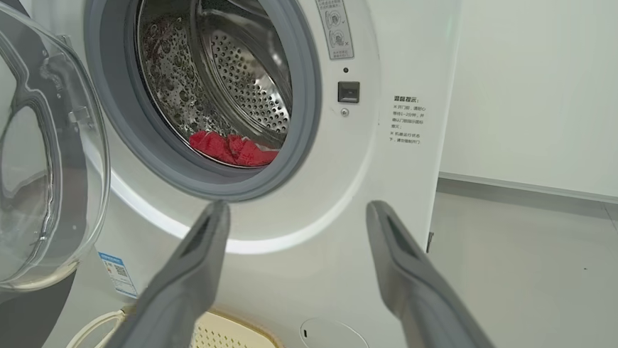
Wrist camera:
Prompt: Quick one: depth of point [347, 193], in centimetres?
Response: 39.2 centimetres

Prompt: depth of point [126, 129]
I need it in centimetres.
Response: 46.2 centimetres

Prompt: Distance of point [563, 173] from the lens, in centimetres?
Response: 85.8 centimetres

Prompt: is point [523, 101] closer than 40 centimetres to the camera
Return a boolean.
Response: False

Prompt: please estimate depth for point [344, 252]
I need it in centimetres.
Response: 42.0 centimetres

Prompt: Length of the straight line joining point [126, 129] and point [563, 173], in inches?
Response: 36.9 inches

